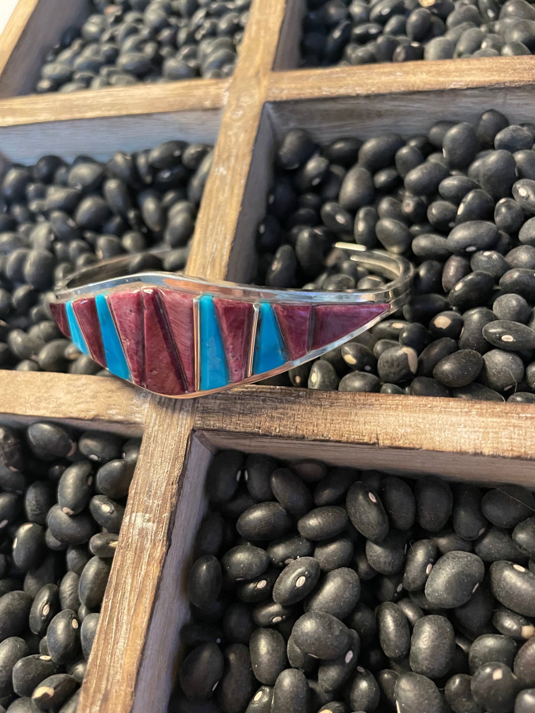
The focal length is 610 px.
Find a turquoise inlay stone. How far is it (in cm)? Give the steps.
Location: (211, 348)
Opposite edges: (205, 294), (215, 388)
Span in pixels = √((215 − 205)² + (388 − 294)²) = 95 px
Actual span ≈ 1.5 cm
Distance = focal length × actual span / span in pixels = 610 × 1.5 / 95 = 9.6 cm
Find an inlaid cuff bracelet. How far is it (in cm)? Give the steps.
Location: (213, 323)
Opposite edges: (62, 329), (404, 300)
Span in pixels = √((404 − 62)² + (329 − 300)²) = 343 px
Actual span ≈ 5.7 cm
Distance = focal length × actual span / span in pixels = 610 × 5.7 / 343 = 10.1 cm
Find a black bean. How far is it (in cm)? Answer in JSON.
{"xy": [202, 672], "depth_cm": 9.3}
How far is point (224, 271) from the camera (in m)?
0.117
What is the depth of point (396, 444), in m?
0.098
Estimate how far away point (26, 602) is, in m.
0.106
